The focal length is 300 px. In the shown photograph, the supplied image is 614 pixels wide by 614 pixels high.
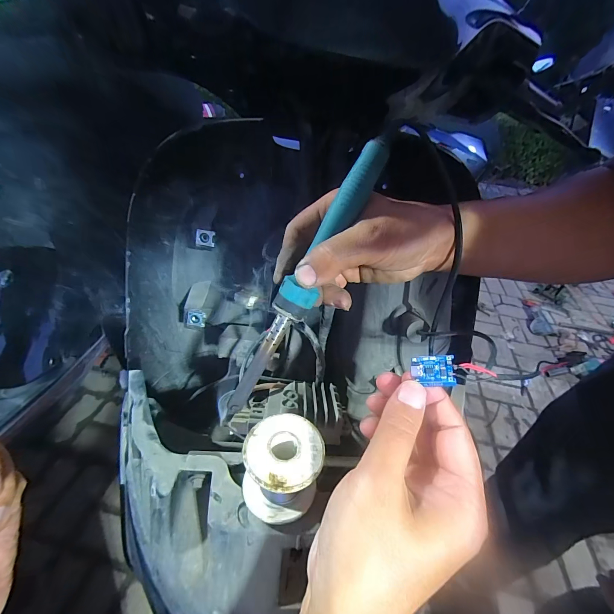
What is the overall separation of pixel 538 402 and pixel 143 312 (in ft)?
4.705

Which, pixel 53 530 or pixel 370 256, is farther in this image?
pixel 53 530

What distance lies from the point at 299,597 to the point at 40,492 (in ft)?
3.183

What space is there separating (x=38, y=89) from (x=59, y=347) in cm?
65.2

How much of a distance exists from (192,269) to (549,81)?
2.254 meters

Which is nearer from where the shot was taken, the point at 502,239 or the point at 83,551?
the point at 502,239

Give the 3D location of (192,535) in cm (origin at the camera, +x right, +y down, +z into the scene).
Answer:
(-8.8, 17.7, 23.2)

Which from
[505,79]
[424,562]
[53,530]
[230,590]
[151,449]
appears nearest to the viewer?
[424,562]

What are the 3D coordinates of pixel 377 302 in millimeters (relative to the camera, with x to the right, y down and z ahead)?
(68, -5, 288)

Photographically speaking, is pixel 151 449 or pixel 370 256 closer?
pixel 370 256

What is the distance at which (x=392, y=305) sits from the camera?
0.283 m

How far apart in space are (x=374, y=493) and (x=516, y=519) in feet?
1.717

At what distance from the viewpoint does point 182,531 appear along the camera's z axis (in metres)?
0.231

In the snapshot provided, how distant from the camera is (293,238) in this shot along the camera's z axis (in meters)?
0.219

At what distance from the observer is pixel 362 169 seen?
0.192m

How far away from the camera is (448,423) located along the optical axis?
0.634 ft

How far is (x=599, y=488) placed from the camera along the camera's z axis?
40.2 cm

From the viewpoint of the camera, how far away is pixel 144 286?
334 mm

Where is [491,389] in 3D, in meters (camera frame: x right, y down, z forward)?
(0.741, 0.331, 1.210)

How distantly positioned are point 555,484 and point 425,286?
41.8 cm

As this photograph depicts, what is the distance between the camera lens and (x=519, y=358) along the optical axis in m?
1.342

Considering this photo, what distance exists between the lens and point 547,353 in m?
1.380

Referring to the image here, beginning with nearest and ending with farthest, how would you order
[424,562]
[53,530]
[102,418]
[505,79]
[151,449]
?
[424,562]
[151,449]
[505,79]
[53,530]
[102,418]
